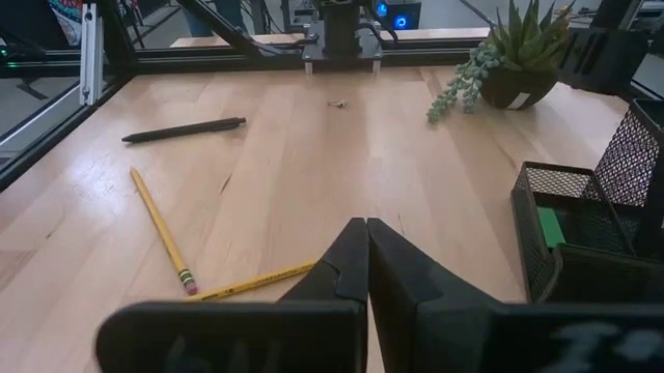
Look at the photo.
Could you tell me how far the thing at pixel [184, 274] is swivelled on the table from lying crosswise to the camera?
approximately 53 degrees
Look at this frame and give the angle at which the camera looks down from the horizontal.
approximately 41 degrees
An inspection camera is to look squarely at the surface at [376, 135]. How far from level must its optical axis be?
approximately 90 degrees
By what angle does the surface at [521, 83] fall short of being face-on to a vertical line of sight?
approximately 76 degrees
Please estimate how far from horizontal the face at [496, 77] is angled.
approximately 77 degrees
